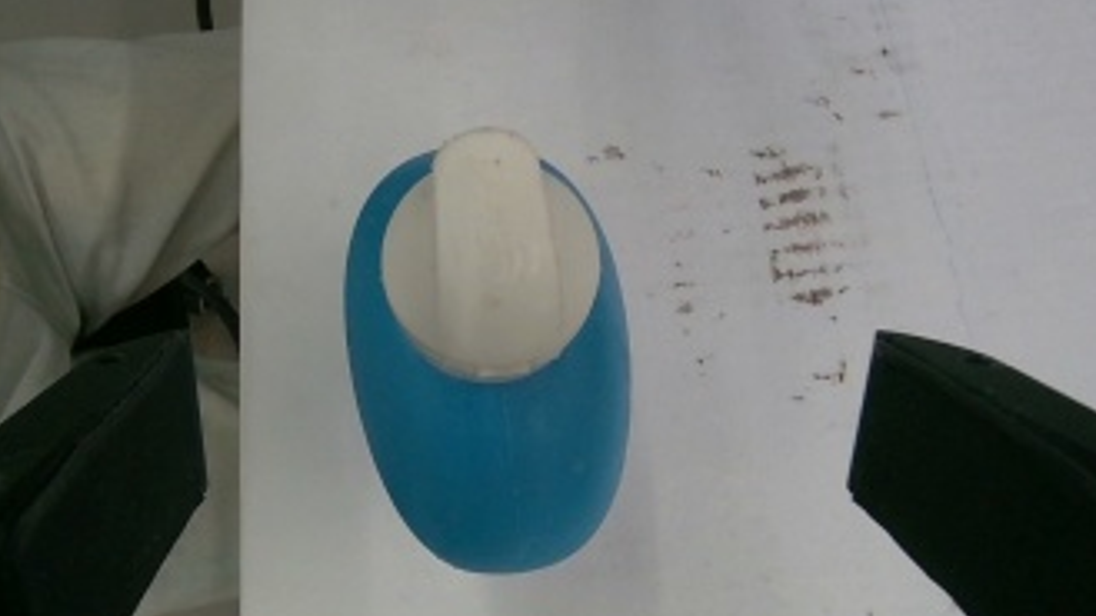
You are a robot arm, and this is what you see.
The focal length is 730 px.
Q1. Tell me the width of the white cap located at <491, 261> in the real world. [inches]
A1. About 1.2 in.

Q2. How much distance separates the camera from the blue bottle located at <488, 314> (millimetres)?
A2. 102 mm or so.

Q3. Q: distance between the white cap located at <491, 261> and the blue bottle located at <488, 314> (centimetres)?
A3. Close to 0.8 cm.

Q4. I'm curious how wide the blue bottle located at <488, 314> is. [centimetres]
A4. Somewhere near 5.1 cm.

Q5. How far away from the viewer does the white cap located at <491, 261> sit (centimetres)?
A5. Estimated at 10.0 cm.

